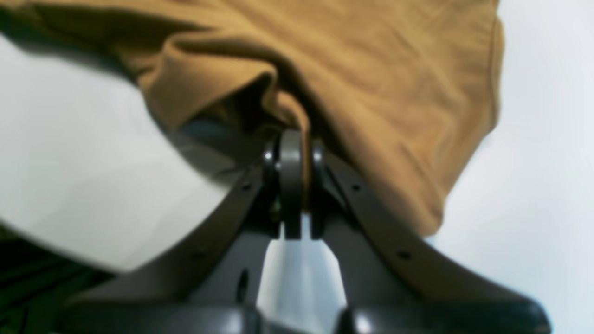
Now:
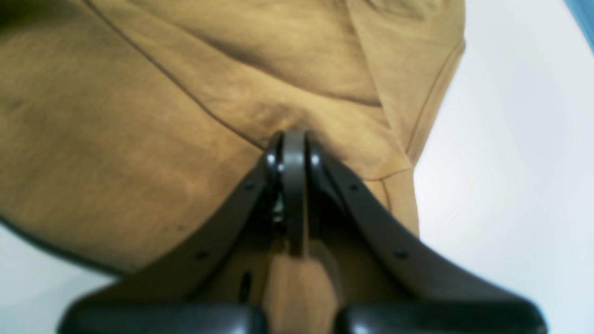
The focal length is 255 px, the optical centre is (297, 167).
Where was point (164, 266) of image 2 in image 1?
on the gripper
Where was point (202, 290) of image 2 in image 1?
on the gripper
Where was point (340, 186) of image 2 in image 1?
on the gripper
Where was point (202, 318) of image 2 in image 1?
on the gripper
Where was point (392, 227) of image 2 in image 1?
on the gripper
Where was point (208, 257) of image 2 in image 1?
on the gripper
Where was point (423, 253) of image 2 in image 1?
on the gripper
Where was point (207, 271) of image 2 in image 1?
on the gripper
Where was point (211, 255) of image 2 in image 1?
on the gripper
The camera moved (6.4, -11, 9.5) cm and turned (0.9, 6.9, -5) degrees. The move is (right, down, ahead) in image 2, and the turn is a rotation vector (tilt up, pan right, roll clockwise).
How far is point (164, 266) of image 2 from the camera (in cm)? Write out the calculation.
Match in image 1: it moves with the camera, so can't triangulate
Depth: about 5.4 cm
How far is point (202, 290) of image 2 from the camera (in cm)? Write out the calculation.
Match in image 1: it moves with the camera, so can't triangulate
Depth: about 5.0 cm
